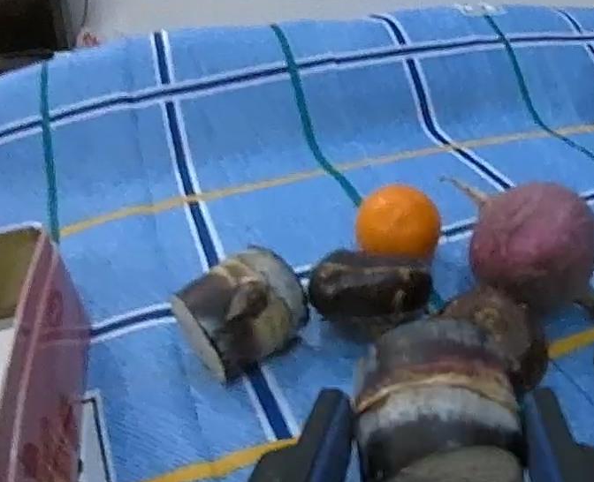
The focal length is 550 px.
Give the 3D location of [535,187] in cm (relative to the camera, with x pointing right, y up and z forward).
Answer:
(8.4, 2.0, 17.8)

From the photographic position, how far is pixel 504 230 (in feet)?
0.578

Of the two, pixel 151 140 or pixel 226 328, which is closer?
pixel 226 328

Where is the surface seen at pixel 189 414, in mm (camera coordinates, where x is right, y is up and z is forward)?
(-39, -57, 175)

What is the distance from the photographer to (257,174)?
11.82 inches

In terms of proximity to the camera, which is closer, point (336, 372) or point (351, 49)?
point (336, 372)

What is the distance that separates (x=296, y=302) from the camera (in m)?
0.181

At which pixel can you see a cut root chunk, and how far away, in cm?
[444,416], 9.9 cm

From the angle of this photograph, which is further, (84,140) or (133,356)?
(84,140)

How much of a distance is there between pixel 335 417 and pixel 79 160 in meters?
0.247

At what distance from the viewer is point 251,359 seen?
0.180 metres

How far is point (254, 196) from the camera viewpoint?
0.917 feet

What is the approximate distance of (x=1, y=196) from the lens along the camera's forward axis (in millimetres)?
281

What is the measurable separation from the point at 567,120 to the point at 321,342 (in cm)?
25.8

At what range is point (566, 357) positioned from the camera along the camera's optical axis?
0.572ft

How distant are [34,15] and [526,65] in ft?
5.420

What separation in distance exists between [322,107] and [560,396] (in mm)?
222

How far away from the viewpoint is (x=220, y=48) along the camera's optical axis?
0.324 m
